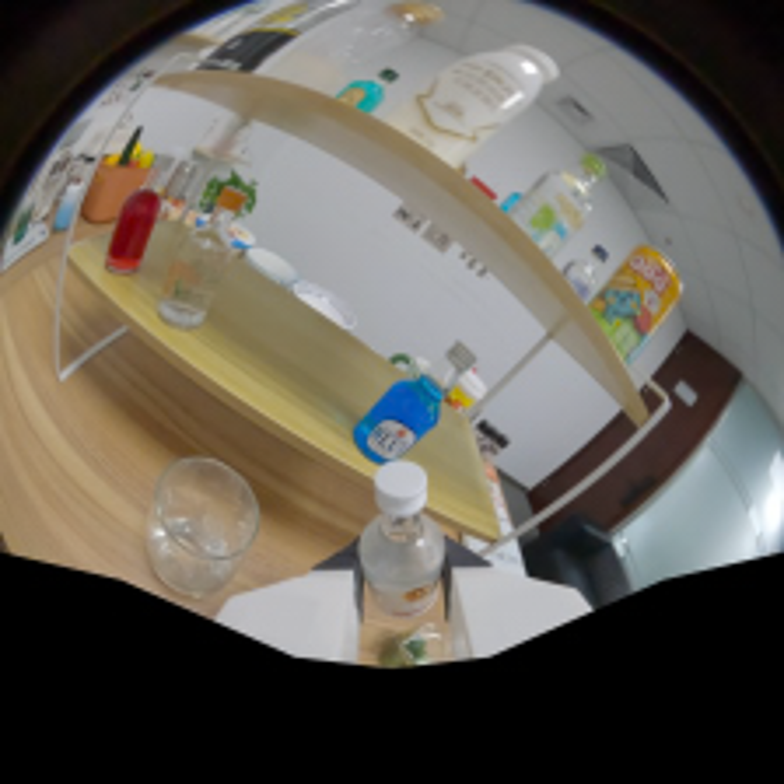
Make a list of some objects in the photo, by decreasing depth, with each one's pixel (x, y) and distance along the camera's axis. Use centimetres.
green potted plant: [236, 180], 96.9 cm
clear glass bottle: [579, 274], 23.4 cm
wooden two-tier shelf: [267, 355], 21.9 cm
clear glass bottle: [411, 407], 19.3 cm
clear drinking glass: [204, 519], 19.3 cm
clear glass bottle: [204, 253], 14.3 cm
clear bottle with green cap: [558, 204], 12.6 cm
white labeled bottle: [400, 554], 9.7 cm

